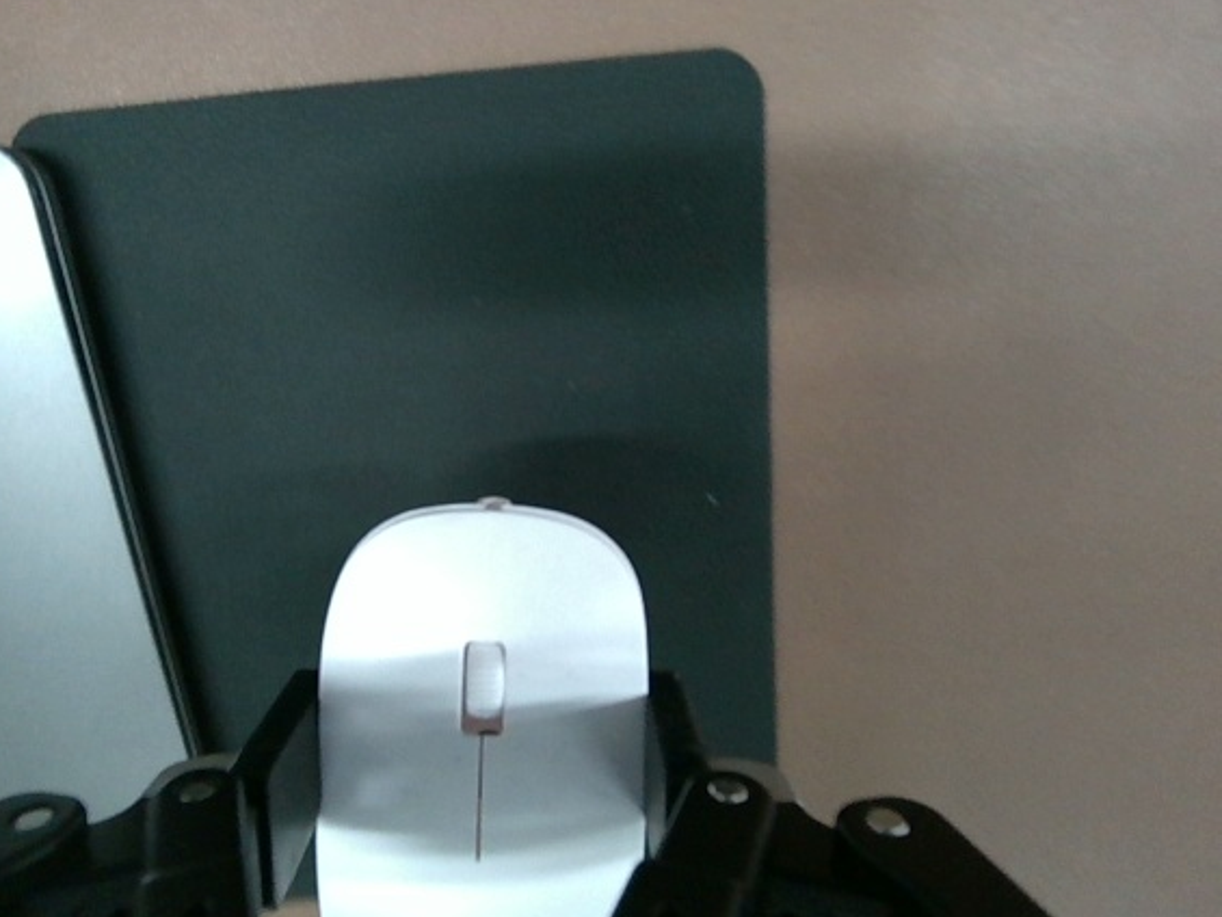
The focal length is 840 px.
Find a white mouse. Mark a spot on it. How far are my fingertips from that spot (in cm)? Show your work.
Where the fingertips would meet: at (484, 741), depth: about 16.4 cm
White mouse: at (483, 669), depth: about 14.0 cm
Ahead = object depth - fingertip depth = 14.0 - 16.4 = -2.4 cm
Right of the fingertips: about 0.1 cm
Down from the fingertips: about -2.1 cm
Distance = sqrt(ahead^2 + right^2 + down^2) = sqrt((-2.4)^2 + 0.1^2 + (-2.1)^2) = 3.2 cm
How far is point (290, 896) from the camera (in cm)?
22.9
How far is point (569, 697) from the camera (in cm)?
14.1
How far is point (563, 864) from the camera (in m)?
0.144
